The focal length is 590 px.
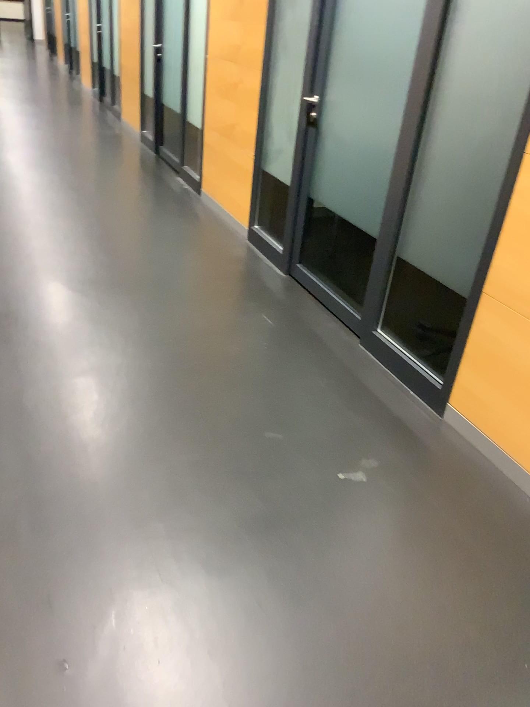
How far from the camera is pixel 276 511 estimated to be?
1.91 meters

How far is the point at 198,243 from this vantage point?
401cm

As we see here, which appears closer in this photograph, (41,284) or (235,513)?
(235,513)

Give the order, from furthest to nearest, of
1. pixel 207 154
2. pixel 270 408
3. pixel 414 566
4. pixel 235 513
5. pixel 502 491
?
1. pixel 207 154
2. pixel 270 408
3. pixel 502 491
4. pixel 235 513
5. pixel 414 566

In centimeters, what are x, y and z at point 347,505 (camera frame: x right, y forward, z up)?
(28, 197, -53)

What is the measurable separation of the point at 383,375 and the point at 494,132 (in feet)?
3.68

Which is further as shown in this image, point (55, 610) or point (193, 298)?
point (193, 298)

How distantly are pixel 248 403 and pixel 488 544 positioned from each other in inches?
40.8

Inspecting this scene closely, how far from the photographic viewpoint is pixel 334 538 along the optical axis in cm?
183

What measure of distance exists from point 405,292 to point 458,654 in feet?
7.85

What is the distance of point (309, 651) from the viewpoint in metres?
1.49

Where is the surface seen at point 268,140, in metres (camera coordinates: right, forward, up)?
(0.03, 3.96, 1.38)

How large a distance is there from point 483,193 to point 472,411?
33.1 inches

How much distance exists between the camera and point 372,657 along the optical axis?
1502 millimetres

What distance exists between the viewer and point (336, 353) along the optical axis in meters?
2.86

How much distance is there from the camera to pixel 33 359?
2.53 meters

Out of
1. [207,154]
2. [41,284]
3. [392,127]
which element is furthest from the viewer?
[207,154]

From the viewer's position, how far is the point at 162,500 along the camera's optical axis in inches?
74.8

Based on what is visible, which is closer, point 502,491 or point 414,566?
point 414,566

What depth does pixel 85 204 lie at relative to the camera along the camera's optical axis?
4.41 m

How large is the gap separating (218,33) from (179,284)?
6.41ft

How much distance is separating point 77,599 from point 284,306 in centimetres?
204

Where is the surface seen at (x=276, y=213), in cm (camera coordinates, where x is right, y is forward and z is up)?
(8, 401, 91)
